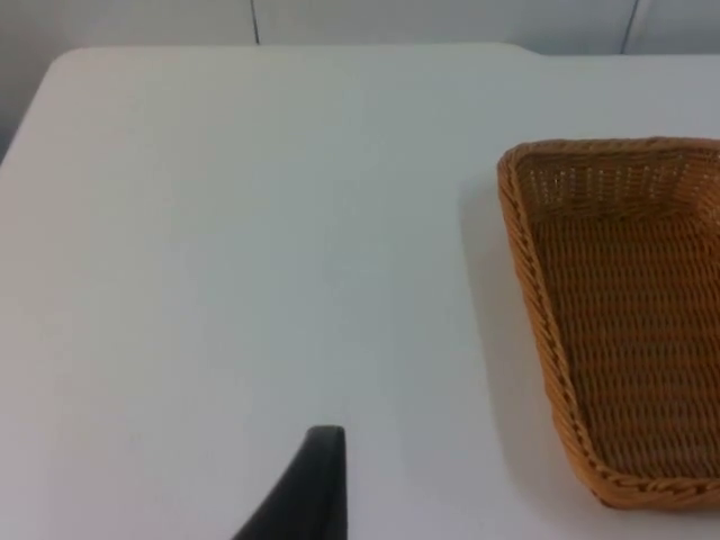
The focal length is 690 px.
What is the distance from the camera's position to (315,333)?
0.50 metres

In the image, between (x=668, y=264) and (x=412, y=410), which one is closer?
(x=412, y=410)

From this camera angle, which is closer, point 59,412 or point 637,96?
point 59,412

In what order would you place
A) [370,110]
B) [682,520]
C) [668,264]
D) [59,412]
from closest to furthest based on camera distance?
[682,520], [59,412], [668,264], [370,110]

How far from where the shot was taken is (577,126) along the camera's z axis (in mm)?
656

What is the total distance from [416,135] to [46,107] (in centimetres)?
35.8

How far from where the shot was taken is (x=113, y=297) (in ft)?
1.70

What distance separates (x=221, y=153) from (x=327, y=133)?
3.96 inches

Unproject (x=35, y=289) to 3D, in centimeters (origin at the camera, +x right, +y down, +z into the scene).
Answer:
(-24.8, 0.6, 52.4)

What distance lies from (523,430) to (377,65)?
43.2 cm

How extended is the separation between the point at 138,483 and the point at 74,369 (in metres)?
0.10

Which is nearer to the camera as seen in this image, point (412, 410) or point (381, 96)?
point (412, 410)

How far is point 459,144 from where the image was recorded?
0.64 meters

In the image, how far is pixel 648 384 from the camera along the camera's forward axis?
461 millimetres

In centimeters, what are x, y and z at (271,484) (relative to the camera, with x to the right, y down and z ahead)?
(-5.7, 12.4, 42.4)

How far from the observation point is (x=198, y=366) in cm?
47.9

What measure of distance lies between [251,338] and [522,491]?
210 mm

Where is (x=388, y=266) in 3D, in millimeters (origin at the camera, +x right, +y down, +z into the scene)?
(19, -13, 539)

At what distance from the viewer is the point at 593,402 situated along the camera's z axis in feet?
1.48

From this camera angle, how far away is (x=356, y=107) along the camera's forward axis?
67.5 centimetres

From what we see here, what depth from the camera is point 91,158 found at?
623 mm

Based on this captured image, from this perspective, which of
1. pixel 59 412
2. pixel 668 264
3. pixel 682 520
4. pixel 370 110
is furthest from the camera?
pixel 370 110

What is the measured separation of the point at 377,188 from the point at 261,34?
0.25m
